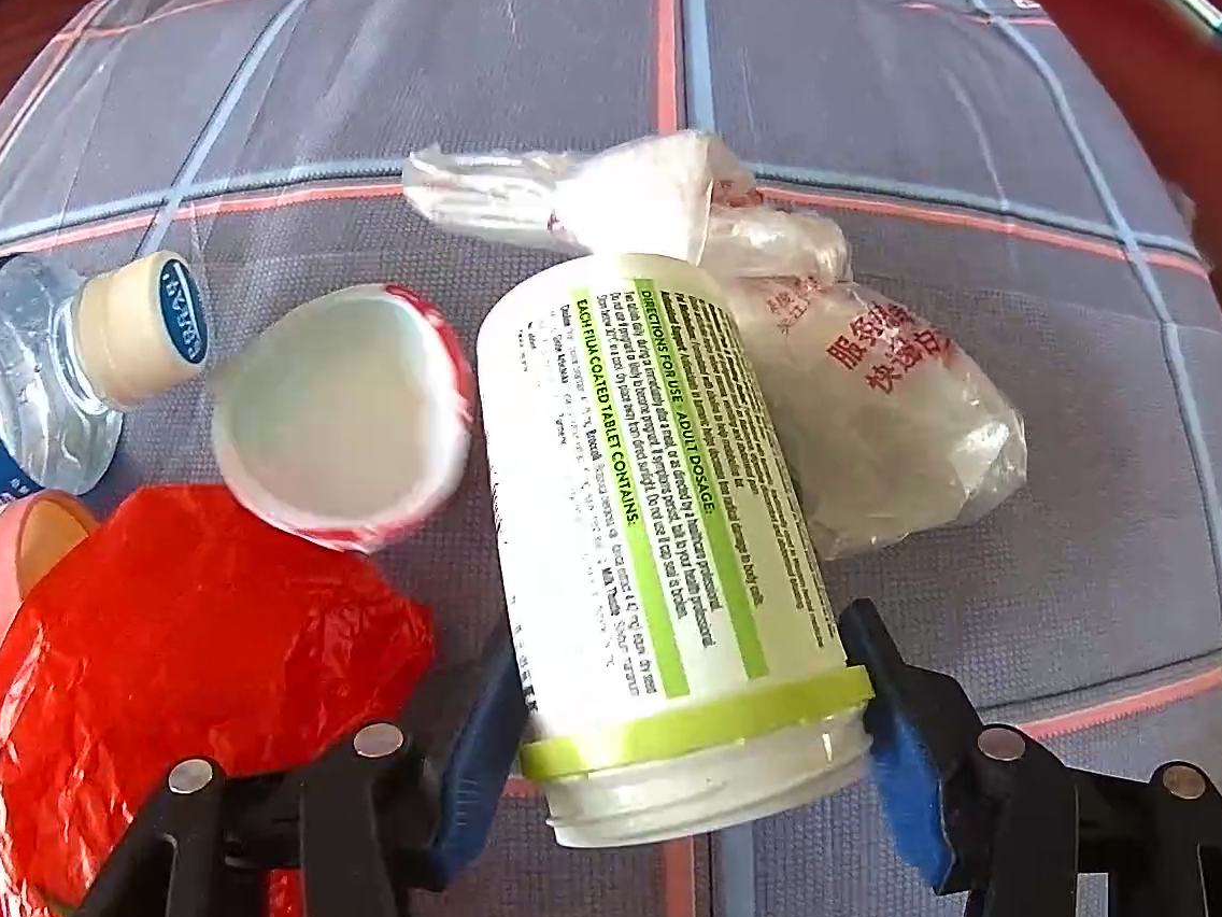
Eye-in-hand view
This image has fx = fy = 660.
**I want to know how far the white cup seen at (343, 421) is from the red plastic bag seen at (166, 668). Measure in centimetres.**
6.1

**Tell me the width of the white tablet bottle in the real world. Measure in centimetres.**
4.6

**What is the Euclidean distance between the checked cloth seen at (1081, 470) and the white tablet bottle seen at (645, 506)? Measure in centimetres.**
13.4

